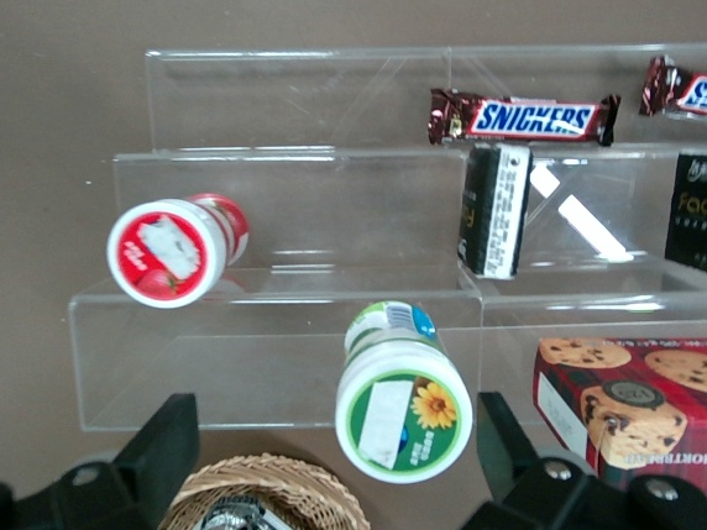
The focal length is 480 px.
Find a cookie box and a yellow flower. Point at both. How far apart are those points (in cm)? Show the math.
Cookie box: pixel (639, 405), depth ~ 19.8 cm
Yellow flower: pixel (433, 405), depth ~ 18.4 cm
Offset across the image ~ 8.9 cm
Depth offset = 19.8 - 18.4 = 1.4 cm
Total distance = sqrt(offset across the image**2 + depth offset**2) = sqrt(8.9**2 + 1.4**2) = 9.0 cm
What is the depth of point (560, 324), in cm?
28.6
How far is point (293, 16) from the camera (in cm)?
38.2
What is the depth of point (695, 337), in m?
0.274
